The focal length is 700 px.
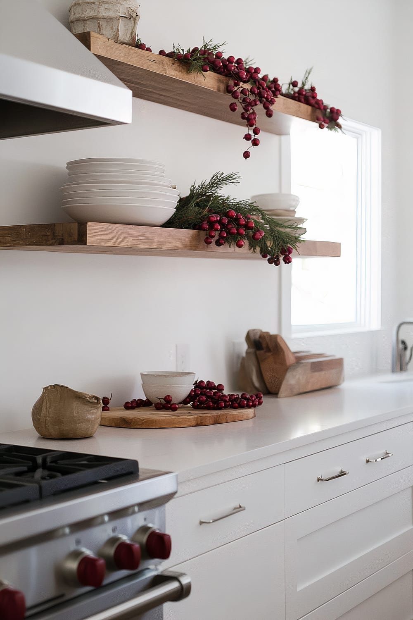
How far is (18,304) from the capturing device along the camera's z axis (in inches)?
71.1

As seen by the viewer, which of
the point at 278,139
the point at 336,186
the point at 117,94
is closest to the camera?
the point at 117,94

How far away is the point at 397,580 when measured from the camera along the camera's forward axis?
2.35 m

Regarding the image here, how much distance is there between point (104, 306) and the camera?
2051 millimetres

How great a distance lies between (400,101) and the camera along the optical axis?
3631 millimetres

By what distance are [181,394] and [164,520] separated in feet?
2.34

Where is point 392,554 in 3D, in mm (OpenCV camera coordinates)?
(600, 784, 2248)

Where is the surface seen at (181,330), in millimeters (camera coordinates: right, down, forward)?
(-82, 68, 2326)

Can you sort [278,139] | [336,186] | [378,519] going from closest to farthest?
[378,519], [278,139], [336,186]

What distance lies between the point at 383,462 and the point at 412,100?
7.29ft

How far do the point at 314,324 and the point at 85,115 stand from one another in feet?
6.53

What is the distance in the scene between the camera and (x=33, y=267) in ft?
6.06

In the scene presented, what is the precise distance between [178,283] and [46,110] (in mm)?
870

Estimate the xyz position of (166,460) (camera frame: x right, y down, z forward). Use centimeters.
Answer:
(-8, 31, 146)

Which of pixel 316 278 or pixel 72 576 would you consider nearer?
pixel 72 576

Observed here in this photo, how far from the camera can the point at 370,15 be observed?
3387mm

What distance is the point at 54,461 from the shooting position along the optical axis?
4.36 ft

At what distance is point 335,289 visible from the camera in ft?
10.9

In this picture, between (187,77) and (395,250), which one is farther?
(395,250)

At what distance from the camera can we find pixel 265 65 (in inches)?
105

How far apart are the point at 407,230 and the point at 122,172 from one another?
2.30m

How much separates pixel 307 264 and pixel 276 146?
61 centimetres

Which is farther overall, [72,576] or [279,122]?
[279,122]
